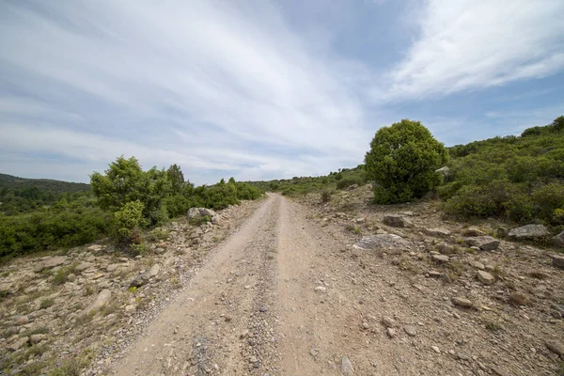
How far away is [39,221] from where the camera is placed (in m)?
9.34

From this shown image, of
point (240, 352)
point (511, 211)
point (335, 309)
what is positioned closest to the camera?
point (240, 352)

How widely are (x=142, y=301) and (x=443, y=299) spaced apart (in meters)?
6.80

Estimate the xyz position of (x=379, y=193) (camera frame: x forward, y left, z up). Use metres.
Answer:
(11.59, -5.67, -0.30)

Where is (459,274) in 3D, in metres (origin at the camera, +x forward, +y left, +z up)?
(4.53, -4.03, -1.98)

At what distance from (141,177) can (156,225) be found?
2897 millimetres

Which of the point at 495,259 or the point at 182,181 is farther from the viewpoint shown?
the point at 182,181

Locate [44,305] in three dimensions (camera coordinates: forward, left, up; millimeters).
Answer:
(5270, 6285, -3099)

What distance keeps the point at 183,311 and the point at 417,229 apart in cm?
752

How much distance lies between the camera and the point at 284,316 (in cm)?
397

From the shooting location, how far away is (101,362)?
3.29 meters

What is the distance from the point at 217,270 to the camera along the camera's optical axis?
6332mm

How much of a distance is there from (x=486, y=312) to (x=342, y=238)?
15.2 ft

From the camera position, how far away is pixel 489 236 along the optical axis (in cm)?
557

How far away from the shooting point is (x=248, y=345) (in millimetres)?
3379

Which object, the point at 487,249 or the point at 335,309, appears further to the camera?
the point at 487,249

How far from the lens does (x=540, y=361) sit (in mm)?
2676

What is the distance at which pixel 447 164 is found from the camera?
13.0 metres

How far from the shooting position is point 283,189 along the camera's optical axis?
5009cm

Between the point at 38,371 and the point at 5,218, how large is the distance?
1034 cm

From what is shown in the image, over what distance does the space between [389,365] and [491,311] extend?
7.62 ft

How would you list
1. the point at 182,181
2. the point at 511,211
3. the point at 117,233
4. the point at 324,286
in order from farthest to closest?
the point at 182,181
the point at 117,233
the point at 511,211
the point at 324,286

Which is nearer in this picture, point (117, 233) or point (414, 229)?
point (414, 229)
